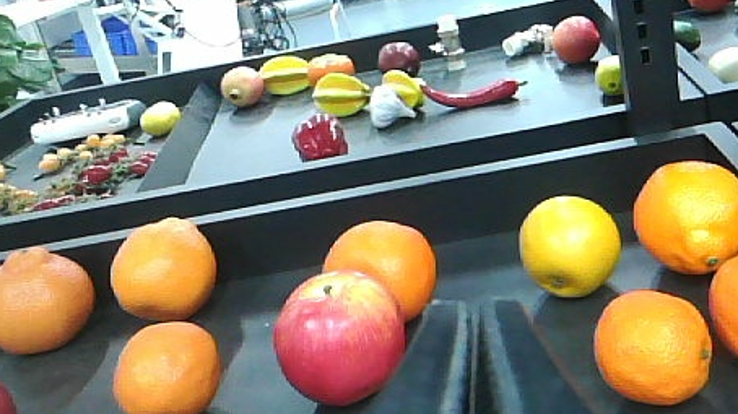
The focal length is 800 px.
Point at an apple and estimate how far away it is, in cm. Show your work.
Location: (338, 335)
Edges: (292, 384), (386, 290)
Size in the image = √((386 - 292)² + (384 - 290)²) = 133 px
Real size ≈ 9.3 cm
Distance from the camera = focal length × real size / size in the image = 800 × 9.3 / 133 = 55.9 cm
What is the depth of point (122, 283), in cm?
73.6
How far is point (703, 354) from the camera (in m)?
0.512
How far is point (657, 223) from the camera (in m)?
0.656
